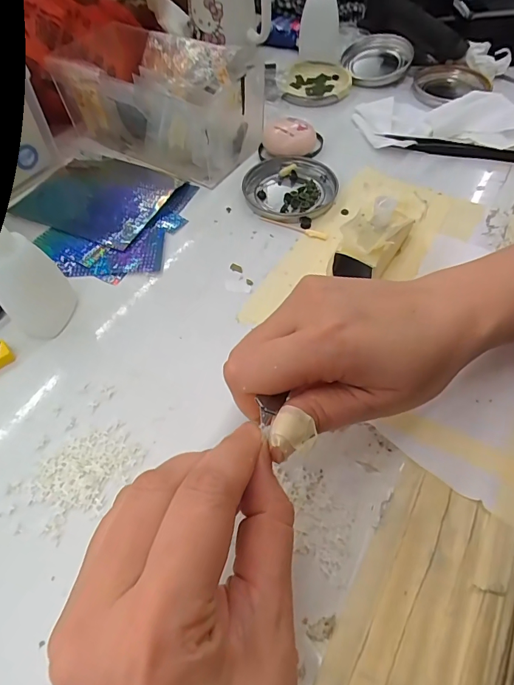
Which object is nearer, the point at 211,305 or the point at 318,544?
the point at 318,544

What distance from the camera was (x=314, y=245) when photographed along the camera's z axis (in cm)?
32.1

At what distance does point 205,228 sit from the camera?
34.0cm

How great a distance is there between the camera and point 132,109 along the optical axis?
35.1 cm

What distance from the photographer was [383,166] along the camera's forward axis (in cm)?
37.5

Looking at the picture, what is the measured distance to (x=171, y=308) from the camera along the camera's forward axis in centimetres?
29.2

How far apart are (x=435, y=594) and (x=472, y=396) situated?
112 millimetres

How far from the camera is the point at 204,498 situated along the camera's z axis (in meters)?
0.12

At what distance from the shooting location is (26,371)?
269 mm

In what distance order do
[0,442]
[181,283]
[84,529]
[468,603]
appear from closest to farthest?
1. [468,603]
2. [84,529]
3. [0,442]
4. [181,283]

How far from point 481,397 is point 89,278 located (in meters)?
0.28

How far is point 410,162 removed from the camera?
38.0 cm

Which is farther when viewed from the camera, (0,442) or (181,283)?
(181,283)

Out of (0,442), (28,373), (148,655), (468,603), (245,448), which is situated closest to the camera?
(148,655)

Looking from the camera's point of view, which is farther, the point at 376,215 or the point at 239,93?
the point at 239,93

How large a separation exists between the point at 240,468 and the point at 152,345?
160mm

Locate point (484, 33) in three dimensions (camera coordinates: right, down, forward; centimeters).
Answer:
(25.4, -34.4, 45.9)

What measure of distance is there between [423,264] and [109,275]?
0.781 ft

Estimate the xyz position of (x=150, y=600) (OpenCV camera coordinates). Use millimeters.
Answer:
(-27, 65, 103)

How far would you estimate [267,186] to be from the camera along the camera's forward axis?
0.36 meters

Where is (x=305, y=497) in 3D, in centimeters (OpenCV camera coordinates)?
(2.5, 8.1, 21.6)

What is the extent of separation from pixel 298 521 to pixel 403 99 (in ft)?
1.43

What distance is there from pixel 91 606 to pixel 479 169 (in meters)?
0.43
